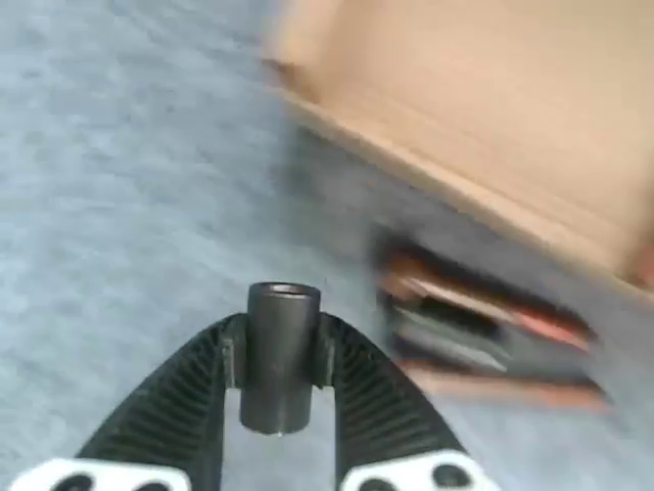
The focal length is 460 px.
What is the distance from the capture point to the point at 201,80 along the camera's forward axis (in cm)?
16.1

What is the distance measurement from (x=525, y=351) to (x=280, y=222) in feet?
0.327

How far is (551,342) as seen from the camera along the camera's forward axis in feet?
0.540

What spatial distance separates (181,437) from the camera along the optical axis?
84 mm

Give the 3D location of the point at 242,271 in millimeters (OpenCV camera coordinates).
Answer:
(-34, 10, 170)

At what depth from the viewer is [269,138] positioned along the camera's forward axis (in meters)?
0.162

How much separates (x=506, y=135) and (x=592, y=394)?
0.097 m

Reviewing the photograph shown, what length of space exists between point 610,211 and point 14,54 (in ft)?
0.694

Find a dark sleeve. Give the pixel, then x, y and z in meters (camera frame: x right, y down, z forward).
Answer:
(278, 373), at (-0.014, 0.032, 0.116)

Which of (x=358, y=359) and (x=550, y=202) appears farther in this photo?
(x=550, y=202)

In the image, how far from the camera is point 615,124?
0.468 ft

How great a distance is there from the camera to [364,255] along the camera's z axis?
16.6cm

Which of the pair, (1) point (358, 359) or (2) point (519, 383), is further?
(2) point (519, 383)

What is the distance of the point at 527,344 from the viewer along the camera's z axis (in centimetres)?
16.6

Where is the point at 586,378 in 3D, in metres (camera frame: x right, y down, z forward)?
(0.091, 0.048, 0.166)

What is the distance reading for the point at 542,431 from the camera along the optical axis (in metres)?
0.171

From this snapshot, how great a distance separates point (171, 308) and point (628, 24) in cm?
17.8
